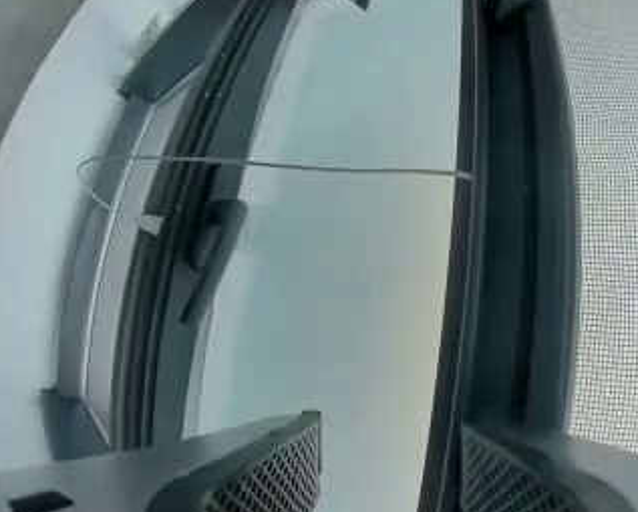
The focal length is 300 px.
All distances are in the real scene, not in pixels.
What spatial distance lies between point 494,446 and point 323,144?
27.8 centimetres

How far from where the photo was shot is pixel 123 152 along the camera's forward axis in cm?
84.6

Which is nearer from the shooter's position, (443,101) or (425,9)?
(443,101)

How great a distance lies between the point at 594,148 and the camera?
130 mm

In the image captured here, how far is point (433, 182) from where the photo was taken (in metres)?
0.200

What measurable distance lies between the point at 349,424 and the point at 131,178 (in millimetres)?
911

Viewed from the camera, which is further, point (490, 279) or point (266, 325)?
point (266, 325)

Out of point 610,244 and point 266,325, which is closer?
point 610,244

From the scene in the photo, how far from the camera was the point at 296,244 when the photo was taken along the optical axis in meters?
0.273

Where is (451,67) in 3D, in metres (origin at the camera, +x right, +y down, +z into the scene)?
(0.104, -0.161, 0.216)

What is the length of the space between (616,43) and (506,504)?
28.6 cm

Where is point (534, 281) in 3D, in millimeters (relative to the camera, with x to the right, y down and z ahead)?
(75, 9, 89)

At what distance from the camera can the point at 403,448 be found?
166mm

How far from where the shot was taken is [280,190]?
0.308 metres

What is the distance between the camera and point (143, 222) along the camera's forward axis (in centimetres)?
29.4

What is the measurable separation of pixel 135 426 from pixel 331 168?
0.323 m

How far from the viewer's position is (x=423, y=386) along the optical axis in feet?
0.555
